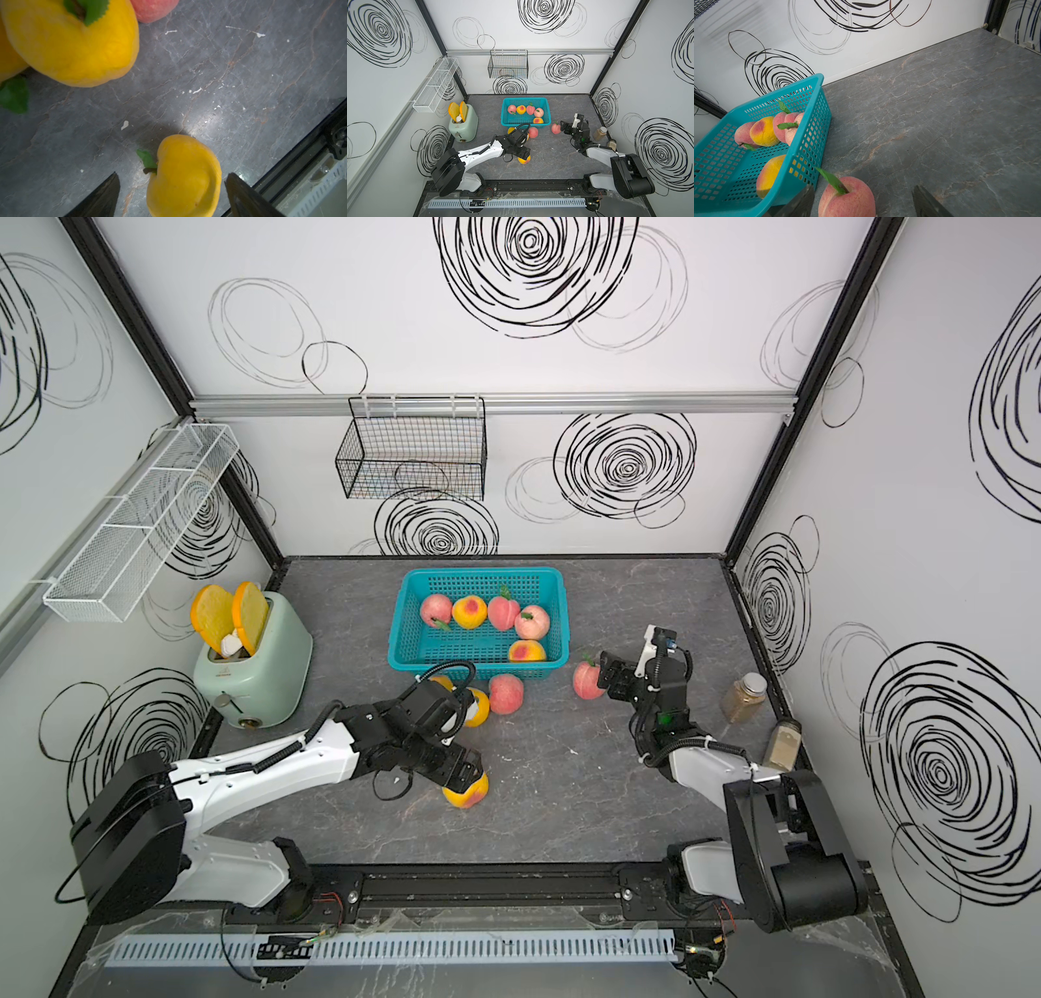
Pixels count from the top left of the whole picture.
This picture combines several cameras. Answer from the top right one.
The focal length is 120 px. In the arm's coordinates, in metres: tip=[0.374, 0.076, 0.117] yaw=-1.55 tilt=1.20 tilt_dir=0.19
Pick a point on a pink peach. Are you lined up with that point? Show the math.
Pink peach: pixel (847, 201)
Where the gripper would land if lowered straight down: (895, 196)
Error right in the image ≈ -0.041 m
Error up in the image ≈ -0.009 m
Image right, in the arm's axes = (cos(yaw), sin(yaw)) = (cos(-1.55), sin(-1.55)) = (0.021, -1.000)
Image up, in the arm's axes = (-sin(yaw), cos(yaw)) = (1.000, 0.021)
Move = error right × image right + error up × image up = -0.041 × (0.021, -1.000) + (-0.009) × (1.000, 0.021) = (-0.010, 0.041) m
New position = tip + move = (0.374, 0.076) + (-0.010, 0.041) = (0.364, 0.117) m
Distance to move = √((-0.010)² + 0.041²) = 0.042 m
Lined up (within 0.02 m)? 0.042 ≥ 0.02, so no
